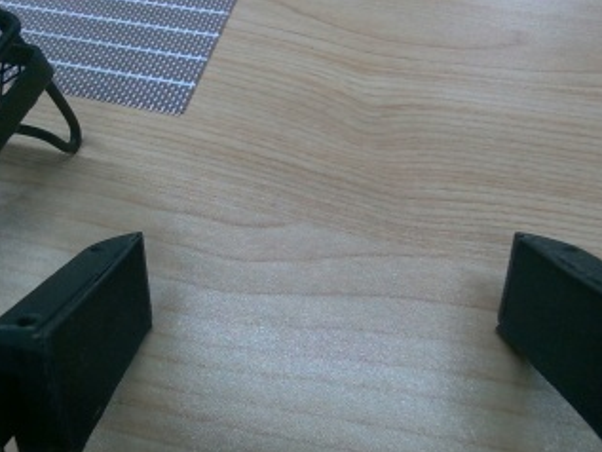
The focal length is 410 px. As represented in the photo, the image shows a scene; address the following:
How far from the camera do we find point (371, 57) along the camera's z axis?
0.471 ft

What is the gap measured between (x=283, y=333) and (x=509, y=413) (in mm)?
53

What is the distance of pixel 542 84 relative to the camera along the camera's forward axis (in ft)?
0.46

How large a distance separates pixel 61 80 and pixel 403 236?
12.2 cm

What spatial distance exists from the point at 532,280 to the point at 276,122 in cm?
8.4

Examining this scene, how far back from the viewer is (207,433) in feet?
0.29

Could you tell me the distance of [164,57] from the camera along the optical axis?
14.1 centimetres

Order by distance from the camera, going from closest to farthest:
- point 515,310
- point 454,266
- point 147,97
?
point 515,310, point 454,266, point 147,97

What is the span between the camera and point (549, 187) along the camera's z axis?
0.12 m

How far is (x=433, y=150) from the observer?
0.12m

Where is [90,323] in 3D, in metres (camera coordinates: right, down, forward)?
(-0.033, 0.015, 0.064)

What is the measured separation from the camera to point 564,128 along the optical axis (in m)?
0.13

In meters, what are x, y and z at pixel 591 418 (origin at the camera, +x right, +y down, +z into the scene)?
(0.047, 0.031, 0.067)

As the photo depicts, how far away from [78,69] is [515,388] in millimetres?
160

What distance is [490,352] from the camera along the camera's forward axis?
9.8 cm

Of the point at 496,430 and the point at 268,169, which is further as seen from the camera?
the point at 268,169

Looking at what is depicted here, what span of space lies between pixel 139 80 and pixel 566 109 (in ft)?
0.46

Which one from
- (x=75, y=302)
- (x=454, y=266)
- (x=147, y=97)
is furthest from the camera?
(x=147, y=97)

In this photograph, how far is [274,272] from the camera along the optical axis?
0.347ft

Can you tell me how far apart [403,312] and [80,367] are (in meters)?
0.07

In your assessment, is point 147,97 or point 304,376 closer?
point 304,376

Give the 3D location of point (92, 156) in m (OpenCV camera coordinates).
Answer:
(-0.063, -0.021, 0.121)
